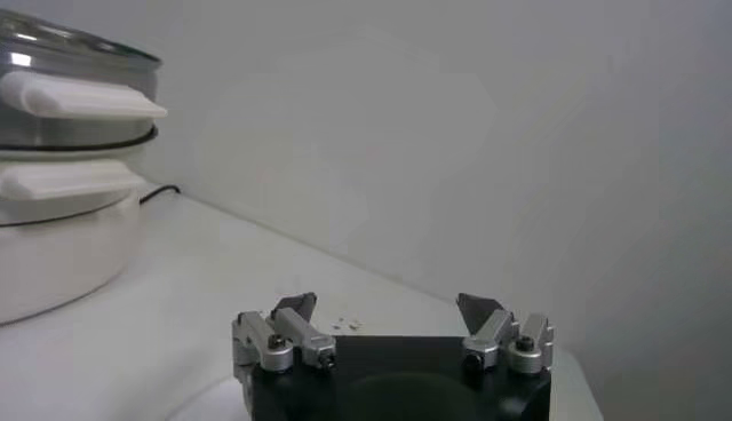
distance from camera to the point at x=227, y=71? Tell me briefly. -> Maybe 57.5 centimetres.
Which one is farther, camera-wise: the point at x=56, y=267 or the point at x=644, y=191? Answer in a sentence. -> The farther one is the point at x=644, y=191.
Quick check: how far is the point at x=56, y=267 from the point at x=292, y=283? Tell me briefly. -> 24.1 centimetres
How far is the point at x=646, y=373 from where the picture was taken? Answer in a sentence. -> The depth is 50.5 centimetres.
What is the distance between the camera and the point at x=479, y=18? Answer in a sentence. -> The camera is 46.0 centimetres from the point at x=479, y=18.
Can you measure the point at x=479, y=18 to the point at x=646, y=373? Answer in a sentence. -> I get 52.0 centimetres.
